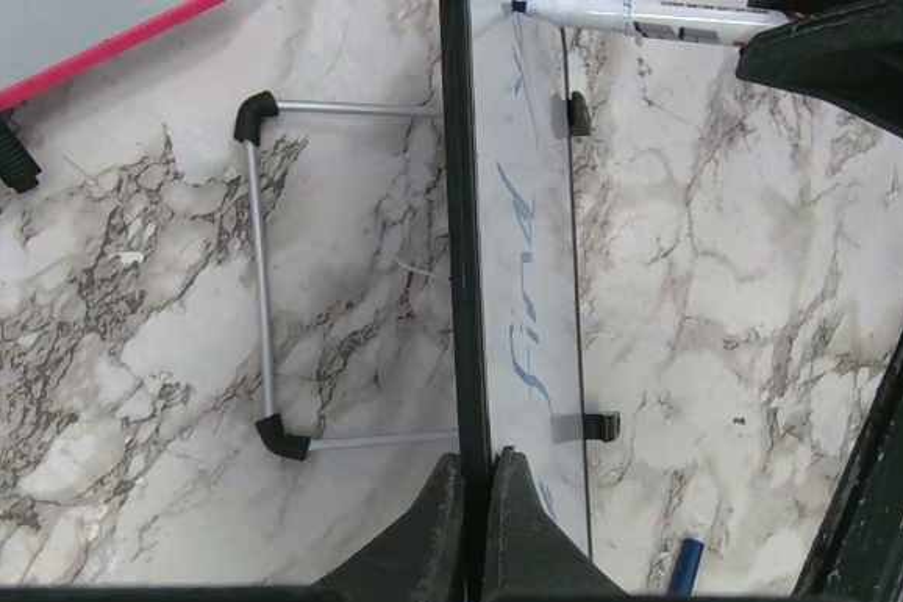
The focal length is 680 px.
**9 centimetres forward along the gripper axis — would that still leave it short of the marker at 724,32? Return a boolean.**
True

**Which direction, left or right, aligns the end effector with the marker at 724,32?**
right

